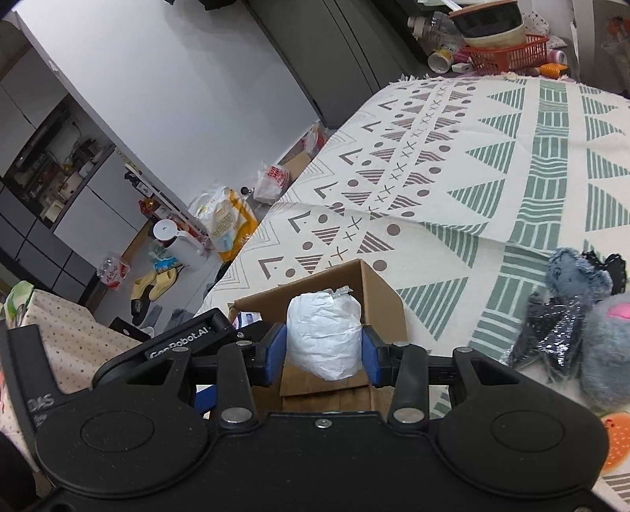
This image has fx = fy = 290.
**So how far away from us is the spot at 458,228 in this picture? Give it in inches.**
The depth is 11.3 in.

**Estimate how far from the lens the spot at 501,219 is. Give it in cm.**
That's 27.7 cm.

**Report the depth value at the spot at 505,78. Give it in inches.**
Maybe 16.0 in.

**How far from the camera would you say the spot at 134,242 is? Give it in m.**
Close to 2.058 m.

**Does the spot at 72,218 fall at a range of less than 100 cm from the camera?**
No

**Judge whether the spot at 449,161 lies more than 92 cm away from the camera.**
No

